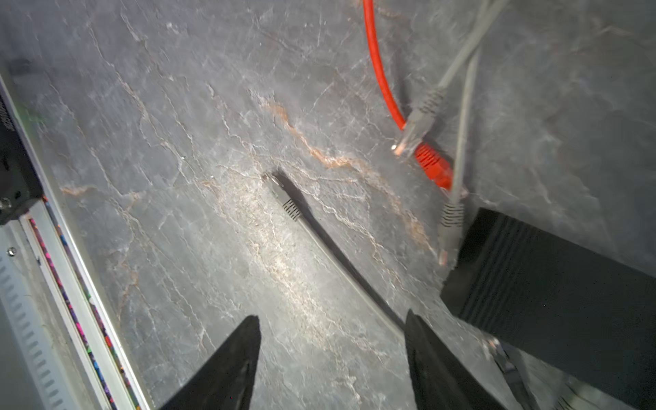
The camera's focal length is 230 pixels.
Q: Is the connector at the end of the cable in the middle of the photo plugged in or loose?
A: Loose, not plugged in
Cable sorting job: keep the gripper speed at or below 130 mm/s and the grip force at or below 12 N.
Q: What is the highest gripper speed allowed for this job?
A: The highest gripper speed allowed is 130 mm/s.
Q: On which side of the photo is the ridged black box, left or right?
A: Right
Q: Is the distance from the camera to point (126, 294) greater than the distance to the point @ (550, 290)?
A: yes
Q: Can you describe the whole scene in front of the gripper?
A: Several grey network-style cables and one red-orange cable lie on a grey, marble-patterned surface, near a ridged black box. A pale panel with a strip of small coloured marks runs along the left edge. Two dark gripper fingers reach in from the bottom.
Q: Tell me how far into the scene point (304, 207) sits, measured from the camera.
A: about 0.187 m
